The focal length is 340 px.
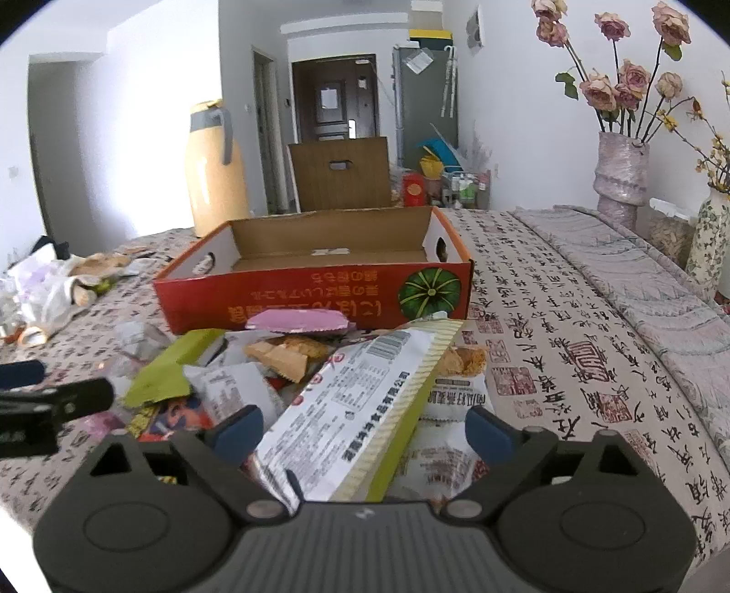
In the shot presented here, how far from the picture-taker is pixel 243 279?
304mm

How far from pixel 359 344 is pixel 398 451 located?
0.080 meters

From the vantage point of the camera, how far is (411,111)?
103.16 inches

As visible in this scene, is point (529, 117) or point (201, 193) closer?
point (201, 193)

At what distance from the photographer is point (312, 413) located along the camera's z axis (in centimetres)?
18.4

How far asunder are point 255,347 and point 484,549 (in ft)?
0.756

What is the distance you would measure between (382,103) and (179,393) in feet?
16.341

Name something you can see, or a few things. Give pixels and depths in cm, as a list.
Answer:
- open red cardboard box (315, 297): 31.4 cm

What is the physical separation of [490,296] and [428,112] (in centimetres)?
298.6

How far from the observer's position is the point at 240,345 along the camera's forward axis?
0.277 meters

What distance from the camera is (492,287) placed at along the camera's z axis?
40.1 cm

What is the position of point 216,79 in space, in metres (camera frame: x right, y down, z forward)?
(-1.252, -2.093, 2.060)

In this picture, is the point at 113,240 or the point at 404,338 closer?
the point at 404,338

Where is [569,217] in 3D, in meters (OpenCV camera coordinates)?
(0.468, -0.258, 0.650)

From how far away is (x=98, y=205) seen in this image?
2.618 meters

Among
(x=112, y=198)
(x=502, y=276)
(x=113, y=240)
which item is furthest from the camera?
(x=113, y=240)

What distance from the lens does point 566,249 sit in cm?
48.1

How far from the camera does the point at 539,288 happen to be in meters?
0.396
